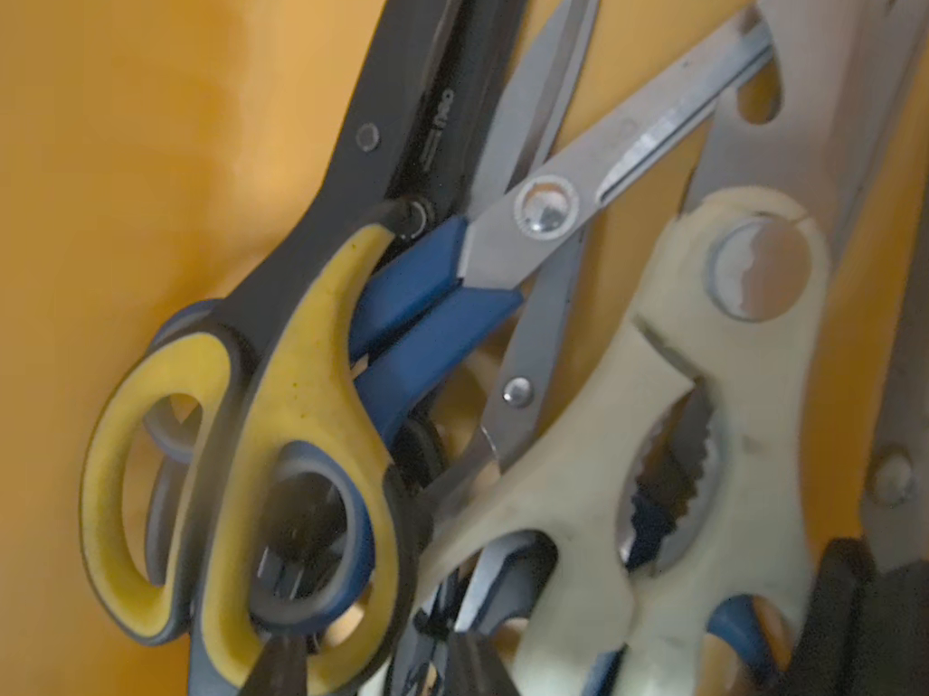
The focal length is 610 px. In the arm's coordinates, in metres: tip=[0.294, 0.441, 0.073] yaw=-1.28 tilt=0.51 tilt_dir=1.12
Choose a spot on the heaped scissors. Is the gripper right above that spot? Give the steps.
Heaped scissors: at (313, 396)
Where the gripper would land: (406, 613)
Gap right in the picture ≈ -0.018 m
Gap up in the picture ≈ 0.034 m
Picture right, in the arm's axes = (cos(yaw), sin(yaw)) = (cos(-1.28), sin(-1.28)) = (0.287, -0.958)
Picture up, in the arm's axes = (-sin(yaw), cos(yaw)) = (0.958, 0.287)
Move = gap right * picture right + gap up * picture up = -0.018 * (0.287, -0.958) + 0.034 * (0.958, 0.287) = (0.027, 0.027) m
Target = tip + move = (0.294, 0.441) + (0.027, 0.027) = (0.321, 0.468) m
Distance to move = sqrt(0.027^2 + 0.027^2) = 0.038 m
Lined up (within 0.02 m)? 0.038 >= 0.02, so no
